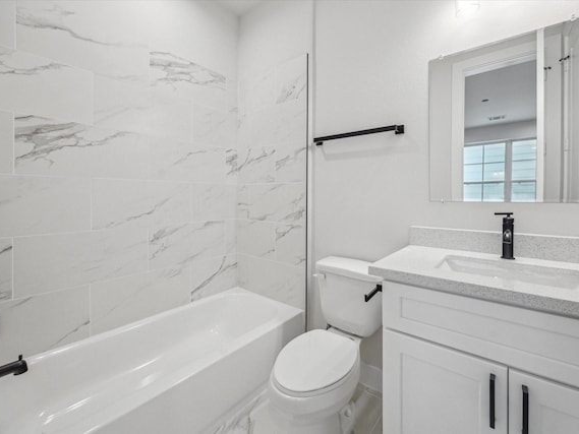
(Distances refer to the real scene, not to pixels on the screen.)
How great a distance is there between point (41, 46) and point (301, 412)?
2097 millimetres

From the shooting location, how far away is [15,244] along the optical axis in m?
1.45

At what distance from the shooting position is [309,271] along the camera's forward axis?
6.60ft

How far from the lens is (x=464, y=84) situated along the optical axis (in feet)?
4.46

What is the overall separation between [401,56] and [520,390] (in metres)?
1.57

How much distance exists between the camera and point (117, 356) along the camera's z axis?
67.4 inches

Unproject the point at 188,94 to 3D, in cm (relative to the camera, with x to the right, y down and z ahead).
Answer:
(-71, -87, 207)

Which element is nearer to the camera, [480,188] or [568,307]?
[568,307]

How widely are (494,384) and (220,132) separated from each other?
2.19m

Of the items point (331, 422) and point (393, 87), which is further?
point (393, 87)

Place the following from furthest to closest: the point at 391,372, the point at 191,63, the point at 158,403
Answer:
1. the point at 191,63
2. the point at 158,403
3. the point at 391,372

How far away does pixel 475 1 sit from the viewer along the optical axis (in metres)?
1.30

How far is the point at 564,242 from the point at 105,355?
2.33 m

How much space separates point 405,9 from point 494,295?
1518 mm

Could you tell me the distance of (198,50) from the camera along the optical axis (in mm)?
2134

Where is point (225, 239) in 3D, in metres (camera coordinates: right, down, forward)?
(-0.52, 0.18, 2.36)

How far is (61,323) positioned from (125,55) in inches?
61.6

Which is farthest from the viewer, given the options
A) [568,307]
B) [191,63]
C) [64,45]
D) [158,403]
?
[191,63]

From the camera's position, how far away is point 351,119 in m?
1.77

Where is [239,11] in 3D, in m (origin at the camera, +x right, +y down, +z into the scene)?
(-0.40, -1.66, 2.33)

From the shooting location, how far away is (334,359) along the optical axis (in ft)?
4.38

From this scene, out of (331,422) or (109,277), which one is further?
(109,277)

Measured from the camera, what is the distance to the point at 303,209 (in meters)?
2.00
